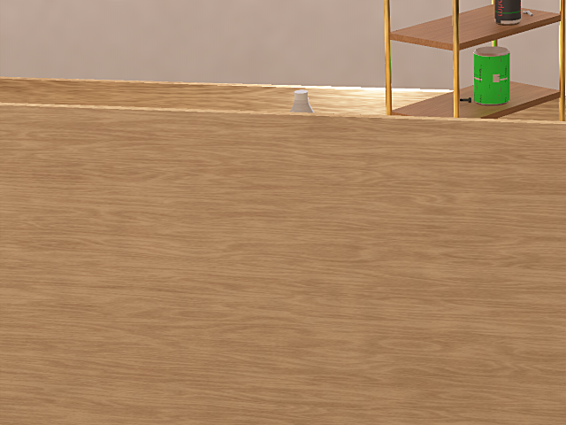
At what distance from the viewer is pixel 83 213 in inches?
161.16

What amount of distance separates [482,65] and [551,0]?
3.12m

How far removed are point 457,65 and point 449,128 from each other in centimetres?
26.7

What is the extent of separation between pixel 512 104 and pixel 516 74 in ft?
10.51

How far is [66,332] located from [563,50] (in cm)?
118.5

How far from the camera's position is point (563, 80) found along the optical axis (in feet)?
14.23

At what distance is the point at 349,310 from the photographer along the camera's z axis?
4.01 metres

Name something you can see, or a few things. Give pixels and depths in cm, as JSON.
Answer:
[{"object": "can", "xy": [492, 76], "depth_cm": 422.9}]

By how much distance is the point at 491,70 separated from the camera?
4225mm

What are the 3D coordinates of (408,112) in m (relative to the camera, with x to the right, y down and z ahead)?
(0.256, -0.203, 4.223)

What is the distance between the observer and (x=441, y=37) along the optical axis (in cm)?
413.4

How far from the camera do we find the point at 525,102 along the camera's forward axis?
4271 mm

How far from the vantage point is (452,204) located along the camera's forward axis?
12.768 ft

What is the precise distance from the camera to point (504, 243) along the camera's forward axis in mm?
3889

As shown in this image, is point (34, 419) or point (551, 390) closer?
point (551, 390)

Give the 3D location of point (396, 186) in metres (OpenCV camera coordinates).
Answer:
(0.215, -0.049, 3.909)

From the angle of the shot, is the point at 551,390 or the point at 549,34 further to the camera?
the point at 549,34
